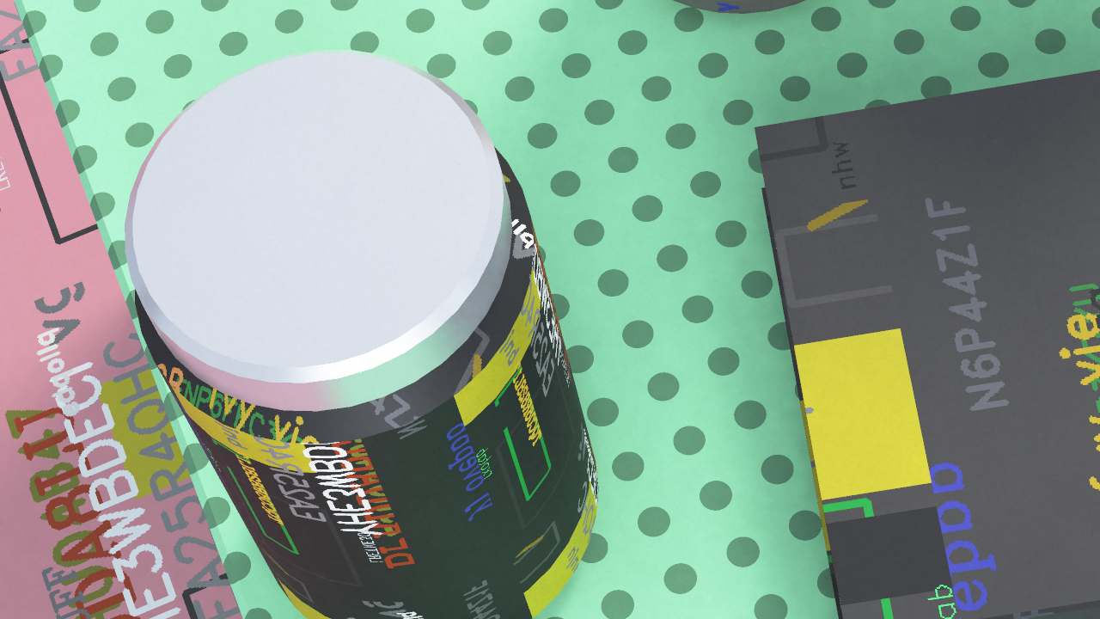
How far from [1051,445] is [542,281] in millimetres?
120

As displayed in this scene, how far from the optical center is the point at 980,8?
0.639 m

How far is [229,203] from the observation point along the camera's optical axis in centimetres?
48.3

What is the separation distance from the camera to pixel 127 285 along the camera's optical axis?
0.633 metres

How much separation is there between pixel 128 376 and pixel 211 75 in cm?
83.9

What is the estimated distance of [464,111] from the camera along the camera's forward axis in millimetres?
486

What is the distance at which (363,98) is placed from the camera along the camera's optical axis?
490 mm

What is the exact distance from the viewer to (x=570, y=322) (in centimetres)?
61.3

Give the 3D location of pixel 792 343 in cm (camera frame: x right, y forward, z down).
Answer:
(5.4, 60.2, 0.8)

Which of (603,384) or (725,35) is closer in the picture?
(603,384)

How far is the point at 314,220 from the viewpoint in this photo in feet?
1.571

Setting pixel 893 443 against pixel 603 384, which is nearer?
pixel 893 443

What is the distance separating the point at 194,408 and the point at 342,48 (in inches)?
7.36

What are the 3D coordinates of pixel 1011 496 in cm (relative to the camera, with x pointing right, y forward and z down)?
(9.3, 55.0, 3.8)

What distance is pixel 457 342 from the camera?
0.476 meters

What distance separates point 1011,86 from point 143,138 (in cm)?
20.7
